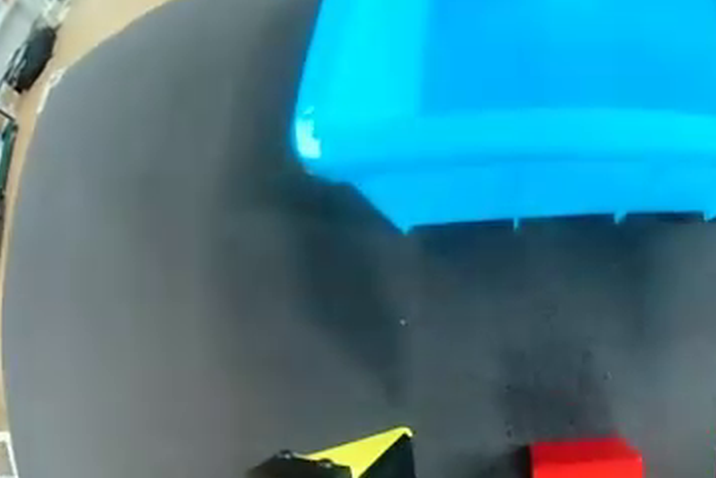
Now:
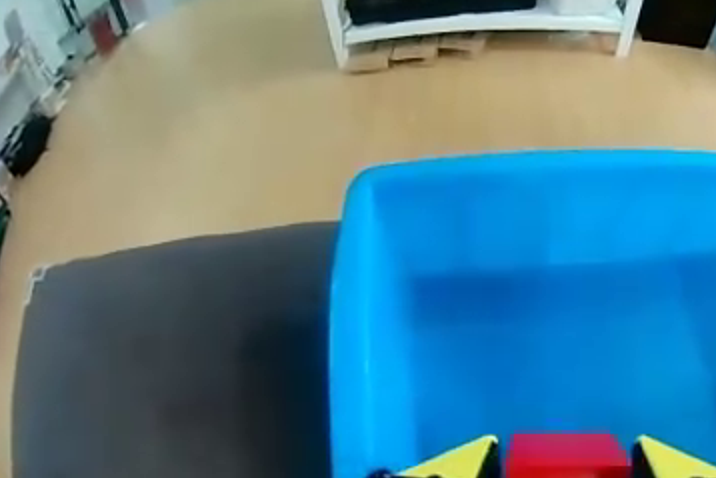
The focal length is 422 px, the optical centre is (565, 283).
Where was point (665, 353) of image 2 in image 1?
[688, 29]
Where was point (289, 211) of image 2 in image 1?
hidden
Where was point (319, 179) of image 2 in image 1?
hidden
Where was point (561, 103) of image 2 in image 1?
out of view
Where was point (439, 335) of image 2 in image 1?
out of view
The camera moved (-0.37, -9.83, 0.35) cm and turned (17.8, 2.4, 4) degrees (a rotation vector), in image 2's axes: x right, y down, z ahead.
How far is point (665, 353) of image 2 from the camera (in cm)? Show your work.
Same point in image 1: (688, 29)
Lens distortion: too large to triangulate
Depth ~ 19.2 cm
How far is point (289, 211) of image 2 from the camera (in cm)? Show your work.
Same point in image 1: hidden, so can't triangulate
Depth ~ 99.5 cm
